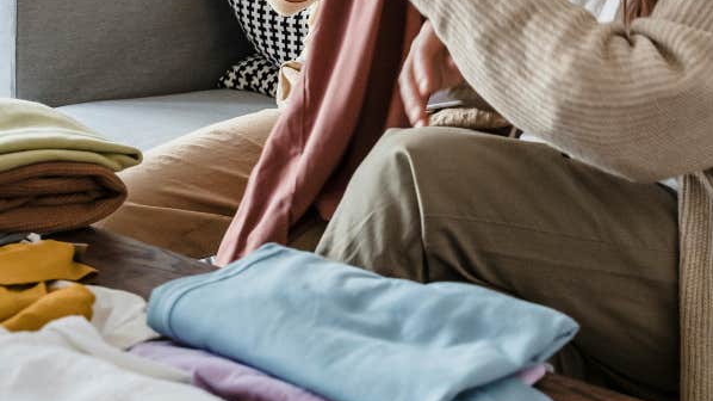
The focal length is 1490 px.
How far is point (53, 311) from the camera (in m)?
1.19
